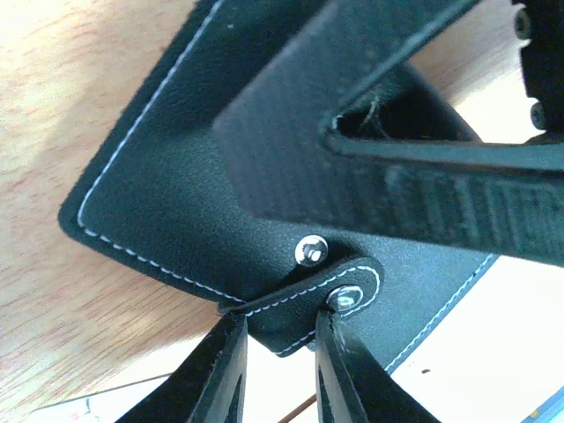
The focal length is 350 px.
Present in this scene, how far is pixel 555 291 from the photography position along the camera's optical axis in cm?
15.3

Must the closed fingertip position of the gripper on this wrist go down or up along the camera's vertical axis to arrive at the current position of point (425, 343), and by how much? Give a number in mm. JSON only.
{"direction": "down", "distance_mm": 18}

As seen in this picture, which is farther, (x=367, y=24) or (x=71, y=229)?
(x=71, y=229)

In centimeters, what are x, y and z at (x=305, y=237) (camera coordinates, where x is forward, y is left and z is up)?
(8.5, -0.6, -0.7)

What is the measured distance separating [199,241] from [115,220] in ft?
0.060

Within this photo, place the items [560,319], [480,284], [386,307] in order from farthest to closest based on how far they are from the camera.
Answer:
[560,319] > [480,284] > [386,307]

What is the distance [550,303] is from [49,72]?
0.665 ft

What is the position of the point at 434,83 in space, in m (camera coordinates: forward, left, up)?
(0.105, -0.048, 0.039)

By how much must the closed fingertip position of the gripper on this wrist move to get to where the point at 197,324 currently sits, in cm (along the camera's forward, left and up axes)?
(0.5, 2.4, 0.0)

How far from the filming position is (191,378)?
2.37 inches

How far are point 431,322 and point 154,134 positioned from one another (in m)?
0.095

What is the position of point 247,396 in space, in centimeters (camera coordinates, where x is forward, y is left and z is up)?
(11.2, 1.0, -6.1)

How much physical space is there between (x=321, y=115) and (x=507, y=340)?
0.160 metres

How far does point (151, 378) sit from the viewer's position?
0.099 m

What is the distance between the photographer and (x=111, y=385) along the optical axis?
9.6 cm

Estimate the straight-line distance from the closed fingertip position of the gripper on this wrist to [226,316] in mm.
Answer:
18

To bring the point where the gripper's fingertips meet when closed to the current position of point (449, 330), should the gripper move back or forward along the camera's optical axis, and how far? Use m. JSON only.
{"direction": "forward", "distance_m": 0.041}

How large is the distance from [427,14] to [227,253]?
0.062 m

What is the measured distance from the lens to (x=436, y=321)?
0.106 metres

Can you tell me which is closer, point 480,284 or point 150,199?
point 150,199

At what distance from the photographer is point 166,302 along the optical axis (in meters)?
0.095

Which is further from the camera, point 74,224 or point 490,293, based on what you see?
point 490,293

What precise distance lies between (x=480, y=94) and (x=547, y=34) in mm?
44

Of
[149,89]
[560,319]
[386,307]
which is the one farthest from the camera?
[560,319]

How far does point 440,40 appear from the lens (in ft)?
0.336

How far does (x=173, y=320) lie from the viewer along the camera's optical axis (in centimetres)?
9.7

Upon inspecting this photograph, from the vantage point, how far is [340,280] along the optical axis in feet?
0.288
